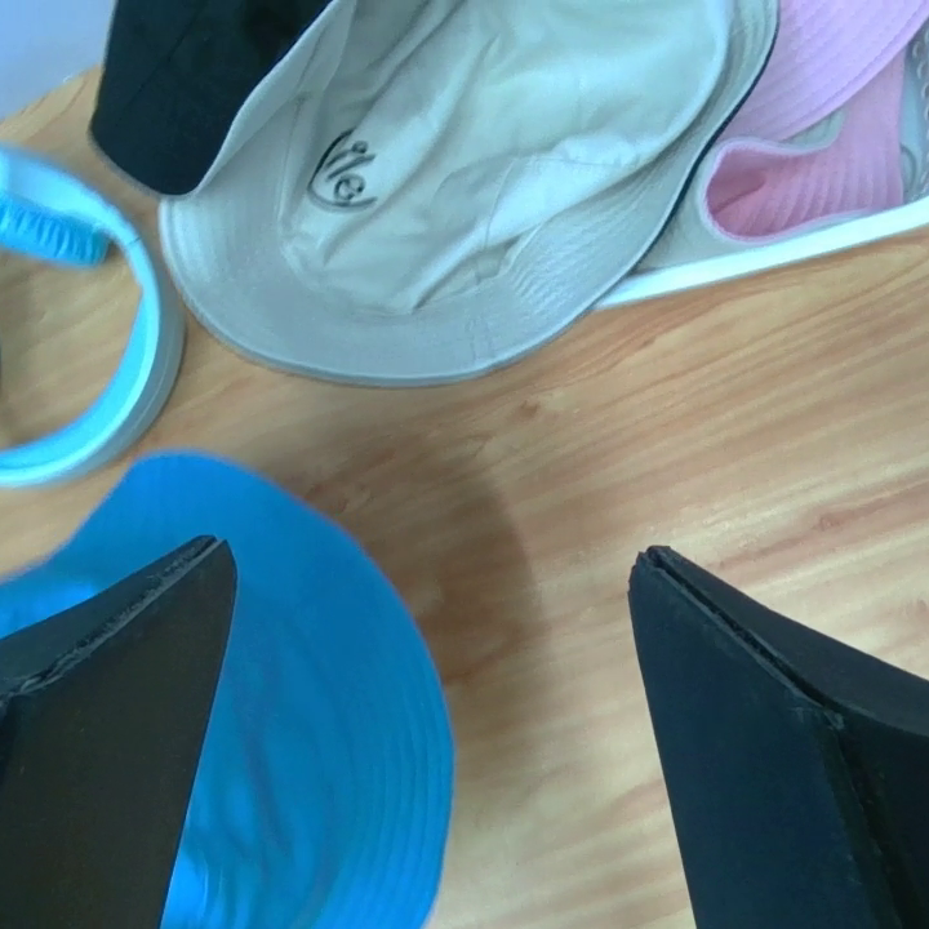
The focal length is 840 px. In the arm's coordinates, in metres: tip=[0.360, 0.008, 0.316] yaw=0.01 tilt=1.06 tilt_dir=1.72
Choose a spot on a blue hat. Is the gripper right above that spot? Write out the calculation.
Blue hat: pixel (315, 681)
Spot straight below the gripper: (572, 582)
Gap right in the image ≈ -0.080 m
Gap up in the image ≈ -0.038 m
Image right, in the arm's axes = (cos(yaw), sin(yaw)) = (cos(0.01), sin(0.01)) = (1.000, 0.010)
Image up, in the arm's axes = (-sin(yaw), cos(yaw)) = (-0.010, 1.000)
Move = gap right · image right + gap up · image up = -0.080 · (1.000, 0.010) + (-0.038) · (-0.010, 1.000) = (-0.080, -0.039) m
Goal = tip + move = (0.360, 0.008) + (-0.080, -0.039) = (0.280, -0.031) m
Length of the move = √((-0.080)² + (-0.039)²) = 0.089 m
Lined up (within 0.02 m)? 0.089 ≥ 0.02, so no
